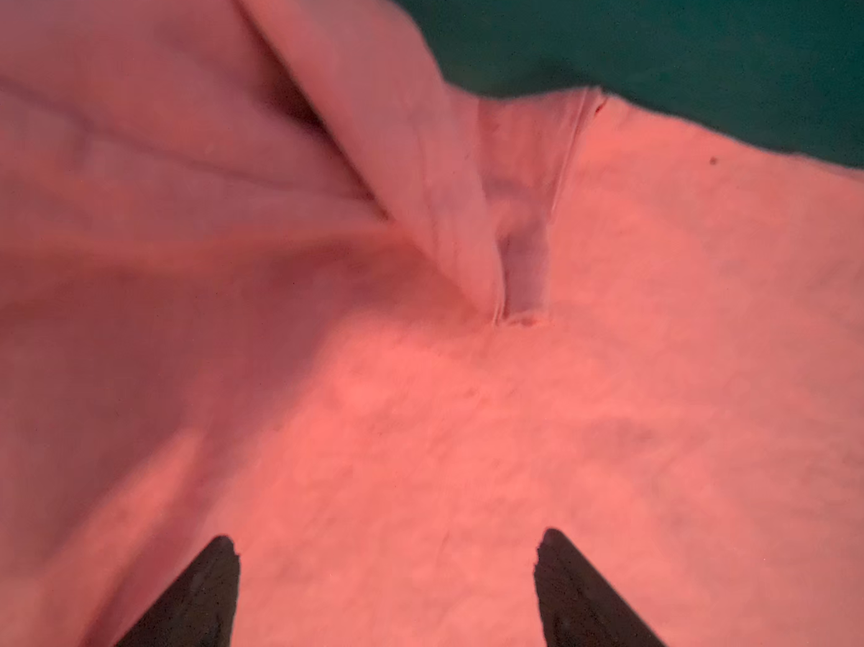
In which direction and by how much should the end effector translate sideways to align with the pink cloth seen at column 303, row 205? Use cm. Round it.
I'd say 3 centimetres left.

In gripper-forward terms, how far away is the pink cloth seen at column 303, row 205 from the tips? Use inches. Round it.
3 inches more.

